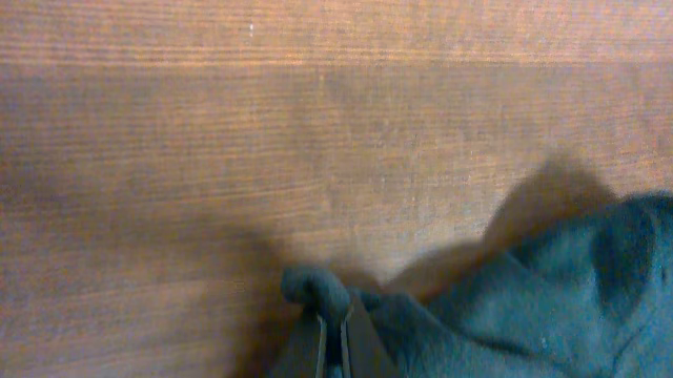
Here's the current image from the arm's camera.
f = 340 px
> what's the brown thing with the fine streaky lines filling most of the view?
it looks like a wood-grain surface, probably a tabletop.
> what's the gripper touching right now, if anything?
some dark teal fabric
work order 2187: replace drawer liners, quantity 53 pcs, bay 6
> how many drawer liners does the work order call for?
53 pcs
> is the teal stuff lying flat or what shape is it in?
crumpled, with folds and bumps
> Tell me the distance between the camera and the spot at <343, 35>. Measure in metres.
0.132 m
